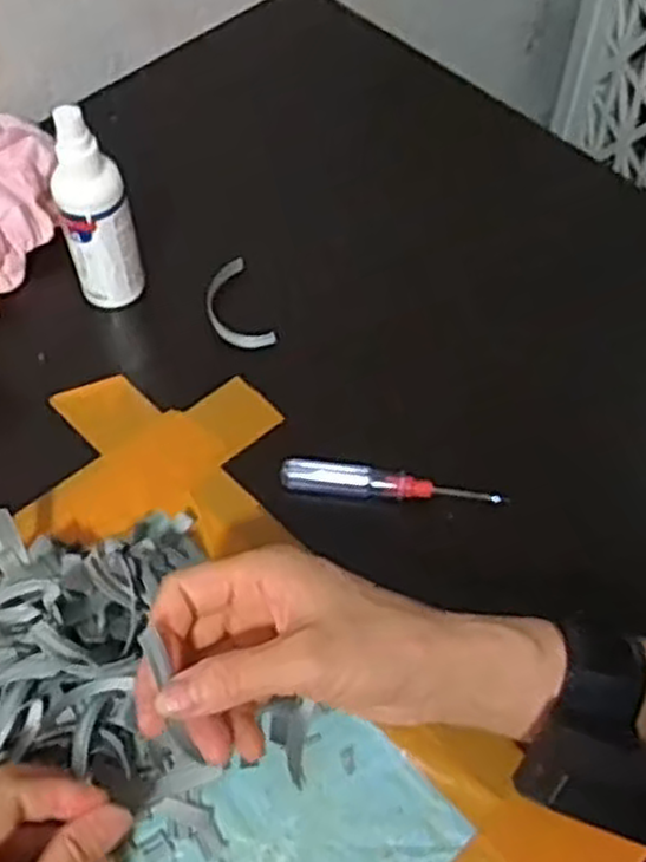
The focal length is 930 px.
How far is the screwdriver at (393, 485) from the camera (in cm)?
50.6
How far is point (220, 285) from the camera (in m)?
0.576
